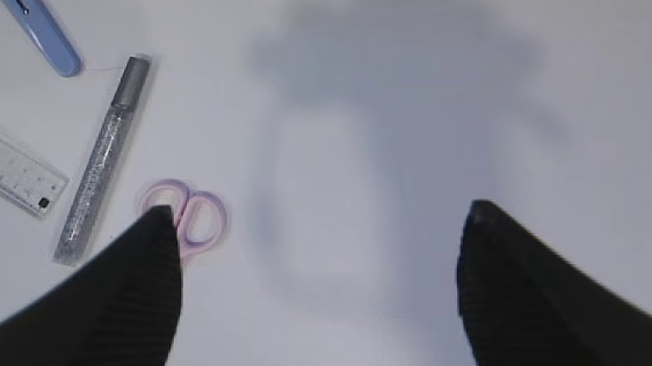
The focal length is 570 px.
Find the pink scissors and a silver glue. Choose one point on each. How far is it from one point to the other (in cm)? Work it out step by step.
Pink scissors: pixel (192, 217), depth ~ 34.5 cm
Silver glue: pixel (104, 156), depth ~ 34.4 cm
Difference across the image ~ 6.3 cm
Depth difference = 34.5 - 34.4 = 0.1 cm
Straight-line distance = sqrt(difference across the image**2 + depth difference**2) = sqrt(6.3**2 + 0.1**2) = 6.3 cm
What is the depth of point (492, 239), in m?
0.100
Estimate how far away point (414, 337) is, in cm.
32.9
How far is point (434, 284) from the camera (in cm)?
33.1
